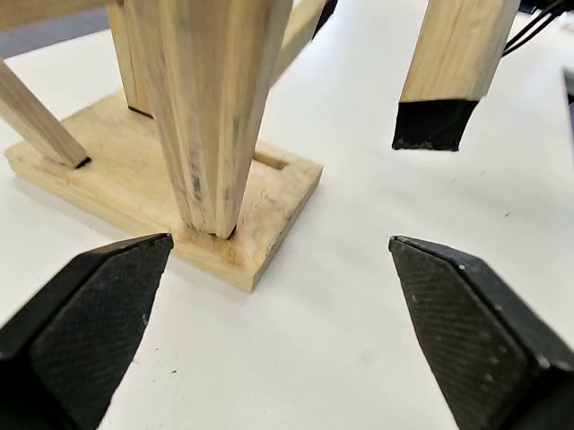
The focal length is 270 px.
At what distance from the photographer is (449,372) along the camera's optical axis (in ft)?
0.217

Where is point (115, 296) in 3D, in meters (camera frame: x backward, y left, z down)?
(-0.069, 0.043, 0.017)

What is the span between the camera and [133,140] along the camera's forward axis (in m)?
0.252

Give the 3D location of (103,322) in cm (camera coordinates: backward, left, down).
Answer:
(-6.4, 4.3, 2.2)

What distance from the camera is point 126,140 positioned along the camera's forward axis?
0.824 ft

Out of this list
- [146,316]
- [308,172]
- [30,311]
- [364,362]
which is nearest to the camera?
[30,311]

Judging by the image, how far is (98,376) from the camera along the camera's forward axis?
6.3 cm

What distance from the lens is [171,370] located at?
0.155 metres

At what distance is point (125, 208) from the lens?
20.4 centimetres

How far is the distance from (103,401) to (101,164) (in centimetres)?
22.0

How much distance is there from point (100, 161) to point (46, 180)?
0.142 ft

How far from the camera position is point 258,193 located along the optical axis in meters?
0.229

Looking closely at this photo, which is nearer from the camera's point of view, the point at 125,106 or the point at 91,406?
the point at 91,406

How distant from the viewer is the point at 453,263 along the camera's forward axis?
66 millimetres

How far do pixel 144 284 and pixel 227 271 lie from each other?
103 mm

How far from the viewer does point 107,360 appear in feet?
0.216

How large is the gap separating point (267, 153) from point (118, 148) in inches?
5.24

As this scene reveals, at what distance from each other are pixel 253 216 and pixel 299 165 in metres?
0.080

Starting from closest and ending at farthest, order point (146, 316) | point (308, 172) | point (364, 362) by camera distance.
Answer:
point (146, 316)
point (364, 362)
point (308, 172)

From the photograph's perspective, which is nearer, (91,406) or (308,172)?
(91,406)

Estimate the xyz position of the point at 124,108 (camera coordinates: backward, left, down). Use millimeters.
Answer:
(-281, 168, -124)

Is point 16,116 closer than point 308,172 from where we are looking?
Yes

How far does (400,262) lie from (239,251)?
12.0 centimetres
